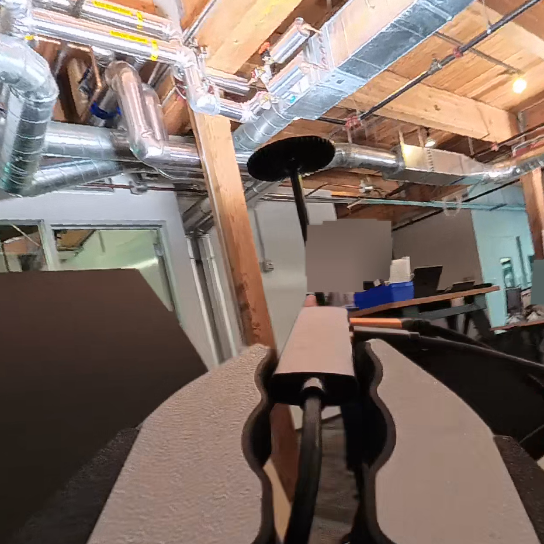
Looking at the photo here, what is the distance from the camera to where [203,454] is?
0.274ft

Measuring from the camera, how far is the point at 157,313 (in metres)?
0.581

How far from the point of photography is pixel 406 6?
265.1 cm

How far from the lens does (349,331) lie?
142 mm

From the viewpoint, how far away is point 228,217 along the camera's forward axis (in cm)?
339.0

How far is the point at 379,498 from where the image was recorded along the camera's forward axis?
71 millimetres

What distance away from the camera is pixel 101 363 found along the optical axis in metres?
0.497

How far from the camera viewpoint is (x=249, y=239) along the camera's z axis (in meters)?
3.427

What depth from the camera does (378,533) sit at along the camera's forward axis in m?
0.064
